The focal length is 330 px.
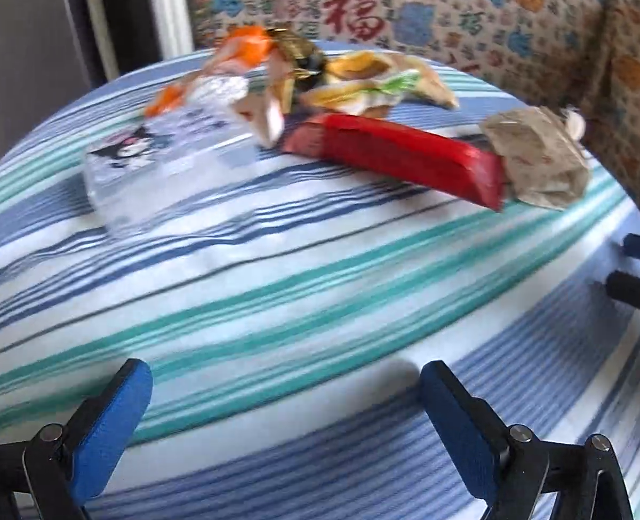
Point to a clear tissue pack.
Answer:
(159,168)

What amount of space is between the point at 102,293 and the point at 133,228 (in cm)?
4.0

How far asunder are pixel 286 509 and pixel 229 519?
2.0 centimetres

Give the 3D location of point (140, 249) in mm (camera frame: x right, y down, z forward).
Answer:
(-89, -6, 147)

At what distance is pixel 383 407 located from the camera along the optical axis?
113mm

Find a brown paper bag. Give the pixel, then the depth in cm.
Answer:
[537, 163], 18.6 cm

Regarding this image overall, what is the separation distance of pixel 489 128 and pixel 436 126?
0.05m

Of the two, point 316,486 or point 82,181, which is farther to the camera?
point 82,181

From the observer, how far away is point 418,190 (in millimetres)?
192

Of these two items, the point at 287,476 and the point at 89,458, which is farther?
the point at 287,476

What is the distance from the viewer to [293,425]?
0.350ft

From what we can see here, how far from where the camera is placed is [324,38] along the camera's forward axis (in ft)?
1.74

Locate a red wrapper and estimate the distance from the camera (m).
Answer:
(399, 158), 0.170 m

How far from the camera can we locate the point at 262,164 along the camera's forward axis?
7.65 inches

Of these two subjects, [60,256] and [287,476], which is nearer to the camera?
[287,476]

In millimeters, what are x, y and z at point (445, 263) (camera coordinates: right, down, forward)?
(63, 1, 158)

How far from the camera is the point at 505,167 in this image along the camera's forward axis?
20.1cm

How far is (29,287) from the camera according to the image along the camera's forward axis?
0.411ft

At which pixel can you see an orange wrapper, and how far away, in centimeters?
(249, 51), 17.1 centimeters

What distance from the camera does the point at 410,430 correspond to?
0.11 metres

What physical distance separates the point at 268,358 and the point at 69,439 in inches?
3.07

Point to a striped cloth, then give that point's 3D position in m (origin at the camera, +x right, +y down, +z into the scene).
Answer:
(287, 291), at (-0.014, 0.013, 0.141)
